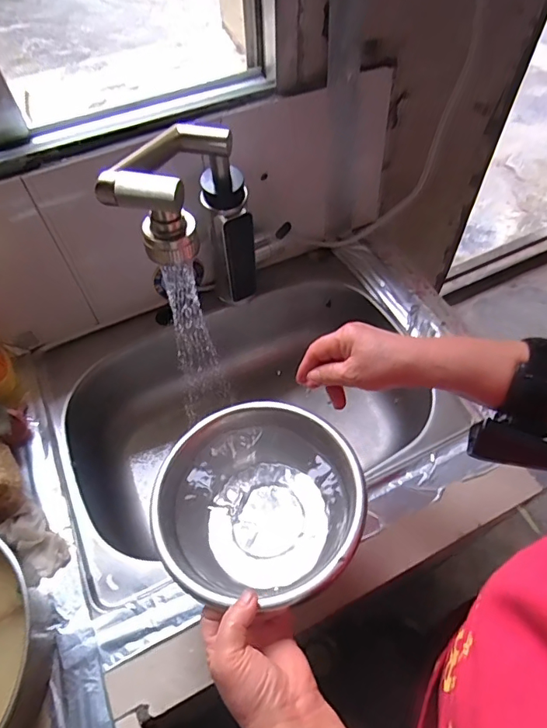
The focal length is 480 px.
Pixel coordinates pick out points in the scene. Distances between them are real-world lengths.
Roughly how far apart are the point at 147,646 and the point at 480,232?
2.06 m

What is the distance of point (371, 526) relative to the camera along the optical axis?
54.3 centimetres

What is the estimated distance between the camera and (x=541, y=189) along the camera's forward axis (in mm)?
2271

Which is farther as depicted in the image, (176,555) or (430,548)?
(430,548)

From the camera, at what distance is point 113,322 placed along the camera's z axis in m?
0.72

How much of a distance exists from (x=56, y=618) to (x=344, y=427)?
1.537 feet

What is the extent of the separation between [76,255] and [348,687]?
3.569 feet

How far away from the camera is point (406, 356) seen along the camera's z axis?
40.0 cm

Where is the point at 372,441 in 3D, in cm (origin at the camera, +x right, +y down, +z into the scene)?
(15.7, 12.3, 76.5)

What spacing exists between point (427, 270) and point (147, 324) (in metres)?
0.69

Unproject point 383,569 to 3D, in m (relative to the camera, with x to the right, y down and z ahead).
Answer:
(0.118, 0.220, 0.516)

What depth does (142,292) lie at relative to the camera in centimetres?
71.6

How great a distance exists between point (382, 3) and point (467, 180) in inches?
17.61

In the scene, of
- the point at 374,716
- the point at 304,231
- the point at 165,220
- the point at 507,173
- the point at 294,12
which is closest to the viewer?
the point at 165,220

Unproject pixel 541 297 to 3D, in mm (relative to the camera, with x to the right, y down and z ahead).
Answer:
(972, -241, 1753)

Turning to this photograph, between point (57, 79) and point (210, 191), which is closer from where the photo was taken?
point (210, 191)

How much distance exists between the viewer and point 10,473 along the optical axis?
0.53 meters

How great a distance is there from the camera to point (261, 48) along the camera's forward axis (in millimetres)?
605

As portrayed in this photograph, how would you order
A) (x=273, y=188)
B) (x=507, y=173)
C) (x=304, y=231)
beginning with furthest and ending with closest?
1. (x=507, y=173)
2. (x=304, y=231)
3. (x=273, y=188)

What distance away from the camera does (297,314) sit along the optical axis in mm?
811

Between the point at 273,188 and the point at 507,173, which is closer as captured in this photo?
the point at 273,188

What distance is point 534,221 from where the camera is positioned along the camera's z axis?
6.932 ft

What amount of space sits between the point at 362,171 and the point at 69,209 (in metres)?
0.43
